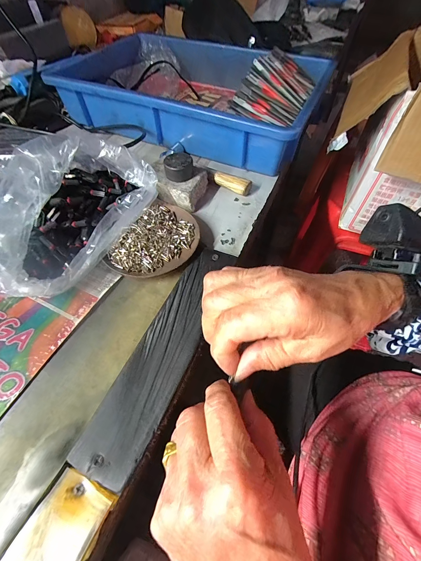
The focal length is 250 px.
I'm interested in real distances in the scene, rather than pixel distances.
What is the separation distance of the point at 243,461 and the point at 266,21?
3.147ft

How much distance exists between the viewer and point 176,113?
36.6 centimetres

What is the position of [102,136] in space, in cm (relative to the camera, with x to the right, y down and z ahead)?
(-19.9, -26.5, 46.7)

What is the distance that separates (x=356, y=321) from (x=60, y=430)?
233 mm

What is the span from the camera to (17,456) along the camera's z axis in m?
0.190

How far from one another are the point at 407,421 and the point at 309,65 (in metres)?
0.583

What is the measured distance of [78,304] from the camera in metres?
0.262

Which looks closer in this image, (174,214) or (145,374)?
(145,374)

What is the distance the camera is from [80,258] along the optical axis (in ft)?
0.878

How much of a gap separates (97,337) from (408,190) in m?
0.496

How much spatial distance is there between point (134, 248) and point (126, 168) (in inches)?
4.72

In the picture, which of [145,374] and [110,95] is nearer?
[145,374]

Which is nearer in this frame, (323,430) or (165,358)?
(165,358)

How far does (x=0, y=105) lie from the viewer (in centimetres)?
44.5

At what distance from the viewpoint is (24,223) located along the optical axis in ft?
0.917

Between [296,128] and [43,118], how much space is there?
44.2 cm

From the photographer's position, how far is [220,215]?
34.4cm

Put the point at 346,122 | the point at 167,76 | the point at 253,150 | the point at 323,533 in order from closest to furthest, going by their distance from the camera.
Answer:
the point at 323,533 → the point at 253,150 → the point at 346,122 → the point at 167,76

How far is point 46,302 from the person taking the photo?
0.266m

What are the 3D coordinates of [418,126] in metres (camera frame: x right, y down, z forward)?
(0.267, -0.197, 0.325)

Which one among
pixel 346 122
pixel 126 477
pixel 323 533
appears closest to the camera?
pixel 126 477

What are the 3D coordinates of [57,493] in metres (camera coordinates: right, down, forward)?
(-0.108, 0.149, 0.178)

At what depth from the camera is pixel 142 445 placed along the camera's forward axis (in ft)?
0.622
